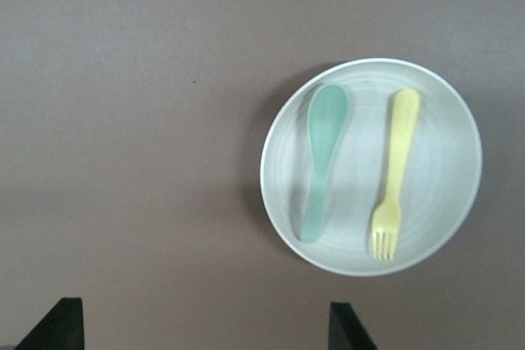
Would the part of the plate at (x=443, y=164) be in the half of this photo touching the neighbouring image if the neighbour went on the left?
no
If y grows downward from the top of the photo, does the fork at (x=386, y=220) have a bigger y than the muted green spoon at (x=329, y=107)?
yes
